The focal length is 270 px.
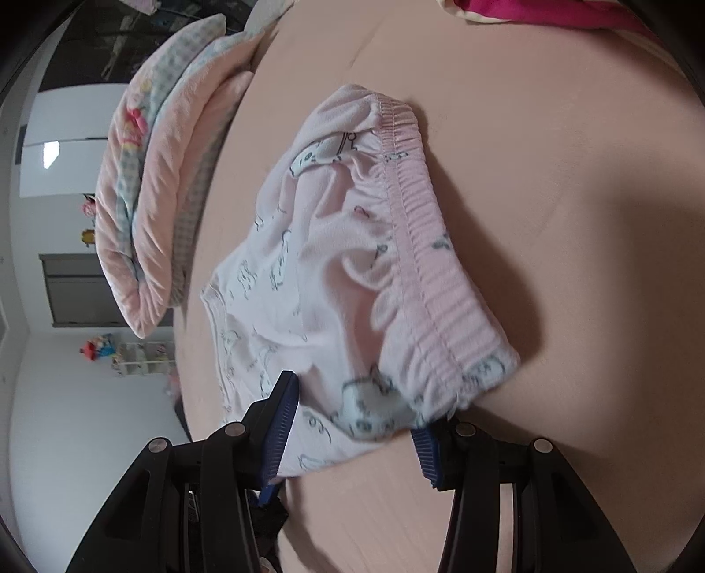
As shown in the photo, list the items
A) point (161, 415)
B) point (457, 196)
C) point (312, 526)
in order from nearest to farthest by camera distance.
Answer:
point (457, 196) < point (312, 526) < point (161, 415)

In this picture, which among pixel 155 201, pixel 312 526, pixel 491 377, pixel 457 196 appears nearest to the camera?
pixel 491 377

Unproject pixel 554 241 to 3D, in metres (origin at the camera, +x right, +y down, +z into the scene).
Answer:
(0.063, -0.020, 0.065)

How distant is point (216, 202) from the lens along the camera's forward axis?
441 mm

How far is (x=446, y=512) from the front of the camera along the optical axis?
0.292 ft

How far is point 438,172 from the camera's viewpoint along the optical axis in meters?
0.097

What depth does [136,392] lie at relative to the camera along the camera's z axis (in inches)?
64.24

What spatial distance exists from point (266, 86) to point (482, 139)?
1.239 feet

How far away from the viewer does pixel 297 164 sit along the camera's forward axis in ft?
0.391

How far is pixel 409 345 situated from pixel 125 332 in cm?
265.8

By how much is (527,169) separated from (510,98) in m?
0.033

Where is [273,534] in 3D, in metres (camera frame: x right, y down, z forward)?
(-0.079, 0.235, 0.200)

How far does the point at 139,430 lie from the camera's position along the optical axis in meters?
1.463

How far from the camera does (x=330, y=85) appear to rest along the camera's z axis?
160 mm

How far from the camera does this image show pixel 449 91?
0.287ft

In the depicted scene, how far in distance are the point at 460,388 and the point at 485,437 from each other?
0.068 ft

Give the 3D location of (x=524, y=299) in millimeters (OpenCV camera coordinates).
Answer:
(55, -2, 74)

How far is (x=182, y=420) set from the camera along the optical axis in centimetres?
158.2

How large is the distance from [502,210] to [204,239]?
588mm

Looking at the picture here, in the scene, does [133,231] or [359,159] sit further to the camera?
[133,231]

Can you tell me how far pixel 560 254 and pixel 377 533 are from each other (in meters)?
0.167

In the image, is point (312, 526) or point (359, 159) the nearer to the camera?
point (359, 159)

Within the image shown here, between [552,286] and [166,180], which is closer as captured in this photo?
[552,286]
